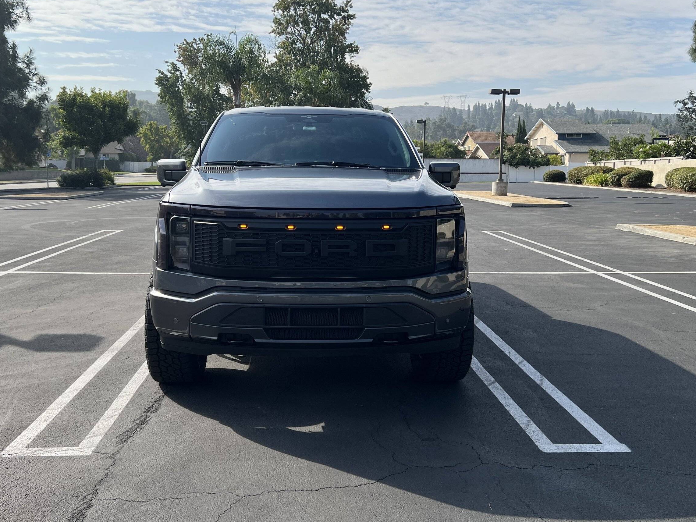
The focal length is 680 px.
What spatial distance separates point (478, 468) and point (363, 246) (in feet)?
4.81

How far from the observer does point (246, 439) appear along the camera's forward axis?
4.18 m

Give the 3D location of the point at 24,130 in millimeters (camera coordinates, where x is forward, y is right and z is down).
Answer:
(40782, -19849, -7977)

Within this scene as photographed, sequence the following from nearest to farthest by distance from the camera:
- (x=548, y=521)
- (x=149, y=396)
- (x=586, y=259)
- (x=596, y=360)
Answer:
(x=548, y=521) → (x=149, y=396) → (x=596, y=360) → (x=586, y=259)

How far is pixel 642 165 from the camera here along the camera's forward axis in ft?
170

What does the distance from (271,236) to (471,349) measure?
1.70m

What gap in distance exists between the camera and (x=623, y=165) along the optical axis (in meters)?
54.9

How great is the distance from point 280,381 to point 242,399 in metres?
0.48

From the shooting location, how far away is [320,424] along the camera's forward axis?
445cm

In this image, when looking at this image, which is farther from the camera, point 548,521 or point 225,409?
point 225,409

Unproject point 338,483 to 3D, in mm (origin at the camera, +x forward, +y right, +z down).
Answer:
(3628, -54, 1180)

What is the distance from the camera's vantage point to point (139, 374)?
5376mm

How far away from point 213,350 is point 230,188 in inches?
42.0

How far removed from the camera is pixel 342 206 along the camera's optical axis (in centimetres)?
421

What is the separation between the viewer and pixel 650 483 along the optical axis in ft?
12.1

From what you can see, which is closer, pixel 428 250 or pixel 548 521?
pixel 548 521

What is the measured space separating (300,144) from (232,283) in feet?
6.35

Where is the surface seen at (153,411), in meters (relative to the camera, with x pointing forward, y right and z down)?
(4.61, -1.33, 1.03)

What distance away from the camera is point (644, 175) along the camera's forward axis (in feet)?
145

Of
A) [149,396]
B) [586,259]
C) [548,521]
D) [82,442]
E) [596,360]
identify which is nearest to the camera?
[548,521]

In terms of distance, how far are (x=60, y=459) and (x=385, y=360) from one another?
2876 mm

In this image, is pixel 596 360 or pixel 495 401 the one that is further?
pixel 596 360

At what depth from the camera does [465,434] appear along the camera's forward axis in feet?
14.1
